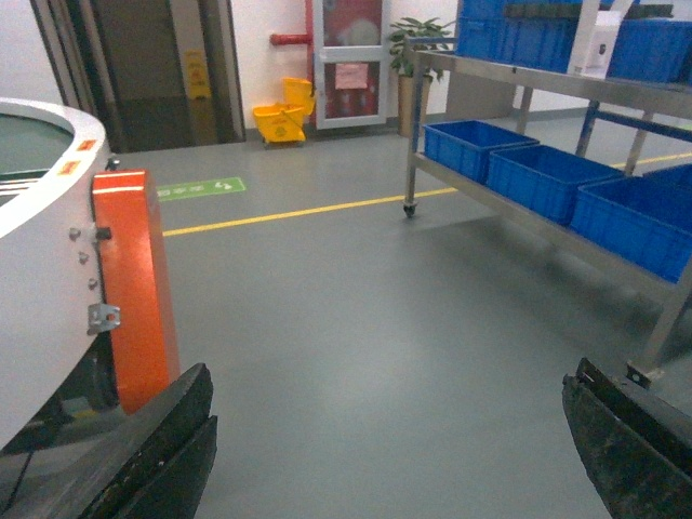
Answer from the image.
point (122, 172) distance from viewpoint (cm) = 79
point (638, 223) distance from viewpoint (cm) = 134
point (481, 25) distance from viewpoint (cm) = 193
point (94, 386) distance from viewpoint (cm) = 74
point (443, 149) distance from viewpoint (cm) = 216
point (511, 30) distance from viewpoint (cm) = 176
